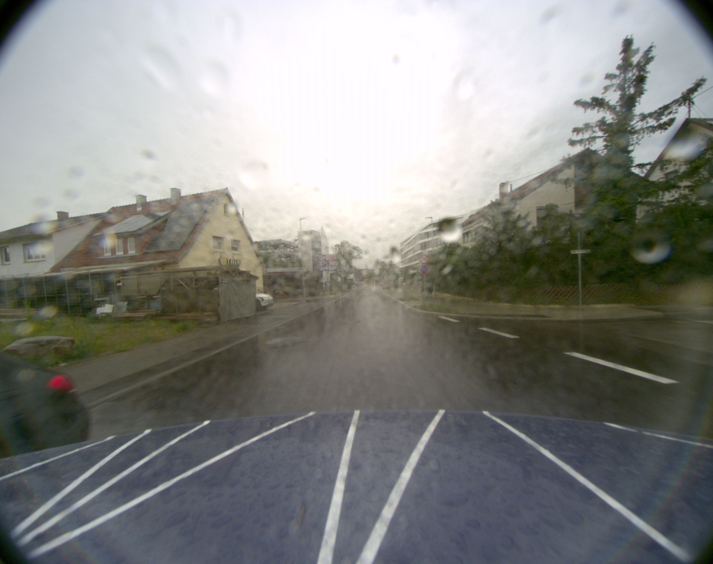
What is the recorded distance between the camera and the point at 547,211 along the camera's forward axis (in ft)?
37.0

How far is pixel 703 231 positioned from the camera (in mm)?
8899

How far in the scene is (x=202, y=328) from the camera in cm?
1003

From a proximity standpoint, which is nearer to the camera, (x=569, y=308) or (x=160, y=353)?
(x=160, y=353)

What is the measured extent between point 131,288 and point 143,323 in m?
2.76

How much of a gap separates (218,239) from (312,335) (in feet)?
47.8

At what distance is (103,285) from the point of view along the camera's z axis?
1247 cm

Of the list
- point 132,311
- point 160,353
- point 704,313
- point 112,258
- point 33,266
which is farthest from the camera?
point 33,266

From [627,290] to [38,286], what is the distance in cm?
2865

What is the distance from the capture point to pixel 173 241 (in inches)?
657

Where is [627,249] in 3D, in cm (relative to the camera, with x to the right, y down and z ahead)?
(1033, -136, 958)

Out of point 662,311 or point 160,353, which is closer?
point 160,353

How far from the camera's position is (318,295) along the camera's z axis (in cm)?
4101

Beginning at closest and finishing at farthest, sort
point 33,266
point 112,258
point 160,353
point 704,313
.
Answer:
point 160,353, point 704,313, point 112,258, point 33,266

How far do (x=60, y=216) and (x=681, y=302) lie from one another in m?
43.7

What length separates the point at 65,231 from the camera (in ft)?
62.8

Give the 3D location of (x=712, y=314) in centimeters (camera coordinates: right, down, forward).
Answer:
(1240, 105, 876)

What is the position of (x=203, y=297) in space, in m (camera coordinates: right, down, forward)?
(-6.81, 0.55, 11.08)

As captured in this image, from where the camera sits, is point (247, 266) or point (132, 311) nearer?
point (132, 311)

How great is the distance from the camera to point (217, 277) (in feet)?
37.8

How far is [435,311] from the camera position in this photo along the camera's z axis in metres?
12.9

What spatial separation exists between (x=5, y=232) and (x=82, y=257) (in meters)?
13.6

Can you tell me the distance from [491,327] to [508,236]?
16.3 feet
